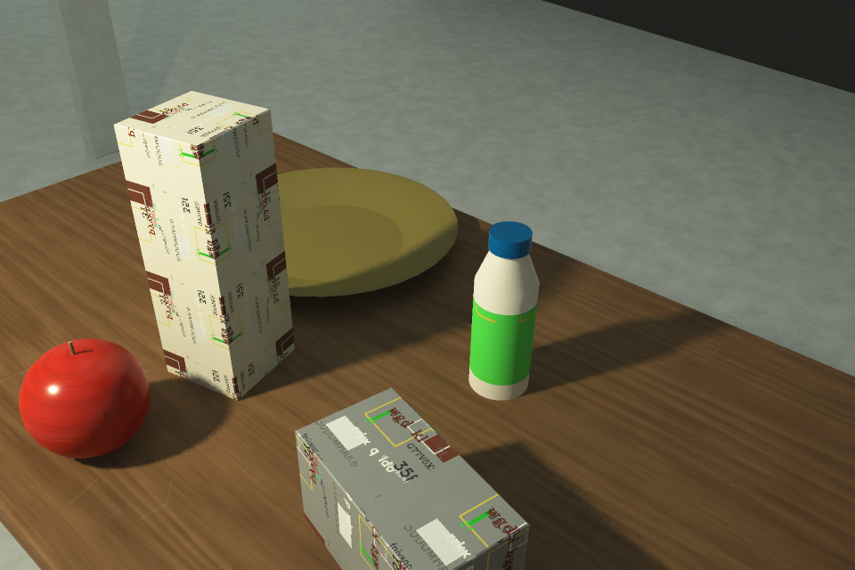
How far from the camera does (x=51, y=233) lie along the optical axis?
31.53 inches

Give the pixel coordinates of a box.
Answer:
(210, 237)

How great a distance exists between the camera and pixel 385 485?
1.407 ft

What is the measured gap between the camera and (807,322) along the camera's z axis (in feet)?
6.93

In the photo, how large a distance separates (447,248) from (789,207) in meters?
2.27

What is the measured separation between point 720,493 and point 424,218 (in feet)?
1.33

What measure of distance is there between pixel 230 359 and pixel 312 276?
175mm

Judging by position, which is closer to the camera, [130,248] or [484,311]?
[484,311]

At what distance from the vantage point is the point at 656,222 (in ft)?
8.41

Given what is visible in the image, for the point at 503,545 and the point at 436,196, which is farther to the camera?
the point at 436,196

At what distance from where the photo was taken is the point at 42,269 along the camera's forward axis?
746 millimetres

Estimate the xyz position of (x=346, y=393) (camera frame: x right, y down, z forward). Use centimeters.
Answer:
(-6.3, 8.3, 60.6)

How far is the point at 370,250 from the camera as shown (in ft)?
2.54

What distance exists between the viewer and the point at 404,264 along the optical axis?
0.74 m

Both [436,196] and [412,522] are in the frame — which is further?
[436,196]

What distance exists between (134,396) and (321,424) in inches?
5.77

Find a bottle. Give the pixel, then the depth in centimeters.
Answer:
[504, 314], 55.7 centimeters

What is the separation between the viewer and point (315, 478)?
1.509ft

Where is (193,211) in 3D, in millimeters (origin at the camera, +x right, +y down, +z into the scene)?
(-152, -48, 513)
